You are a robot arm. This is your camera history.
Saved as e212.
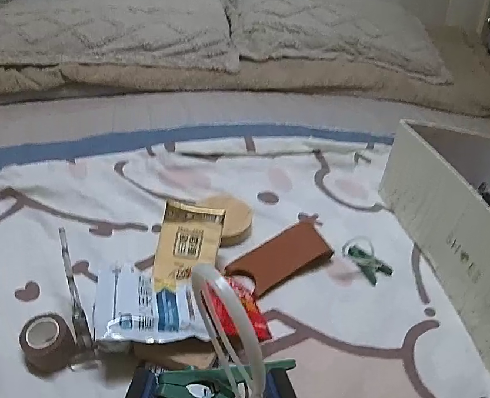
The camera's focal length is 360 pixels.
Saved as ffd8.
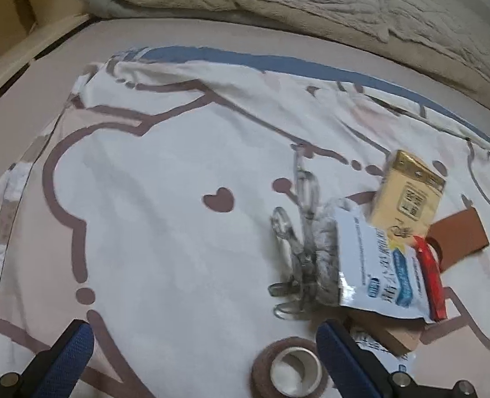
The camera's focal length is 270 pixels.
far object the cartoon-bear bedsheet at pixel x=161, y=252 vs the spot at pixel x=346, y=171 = The spot at pixel x=346, y=171
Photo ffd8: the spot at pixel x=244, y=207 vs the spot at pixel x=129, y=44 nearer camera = The spot at pixel x=244, y=207
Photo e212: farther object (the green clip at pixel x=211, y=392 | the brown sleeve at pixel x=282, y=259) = The brown sleeve
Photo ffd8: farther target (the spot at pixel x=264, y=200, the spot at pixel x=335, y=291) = The spot at pixel x=264, y=200
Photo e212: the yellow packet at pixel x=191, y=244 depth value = 29.1 centimetres
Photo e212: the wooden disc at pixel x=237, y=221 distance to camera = 36.2 centimetres
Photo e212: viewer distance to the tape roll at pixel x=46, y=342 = 21.2 centimetres
